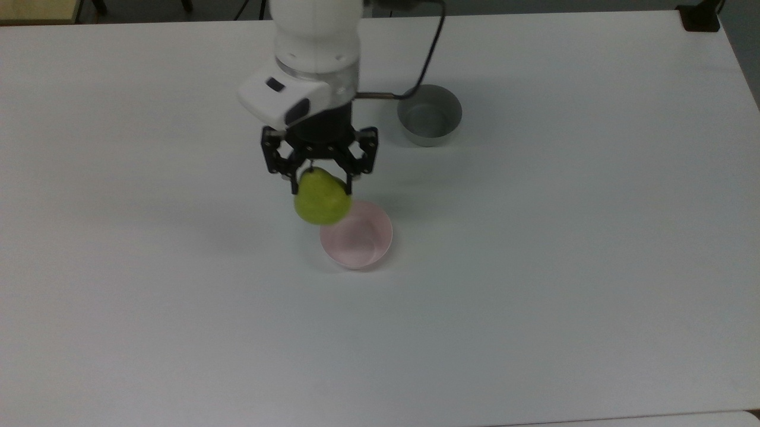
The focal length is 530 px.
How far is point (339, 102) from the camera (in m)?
0.552
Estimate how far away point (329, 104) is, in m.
0.547
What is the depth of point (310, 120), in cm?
57.1
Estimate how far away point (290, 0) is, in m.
0.458
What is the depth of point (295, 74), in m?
0.518
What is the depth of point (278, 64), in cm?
52.9
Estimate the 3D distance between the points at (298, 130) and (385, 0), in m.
0.165
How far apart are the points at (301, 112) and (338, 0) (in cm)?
11.8
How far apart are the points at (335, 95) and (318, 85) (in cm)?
2.7
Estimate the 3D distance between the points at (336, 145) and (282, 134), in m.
0.064
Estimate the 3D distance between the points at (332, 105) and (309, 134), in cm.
5.3
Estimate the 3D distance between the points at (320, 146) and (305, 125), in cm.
6.0
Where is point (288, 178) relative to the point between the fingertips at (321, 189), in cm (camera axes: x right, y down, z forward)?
-3.9, -1.3, -3.1
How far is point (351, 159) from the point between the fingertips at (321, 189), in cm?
6.5
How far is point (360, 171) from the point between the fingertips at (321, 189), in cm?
6.8
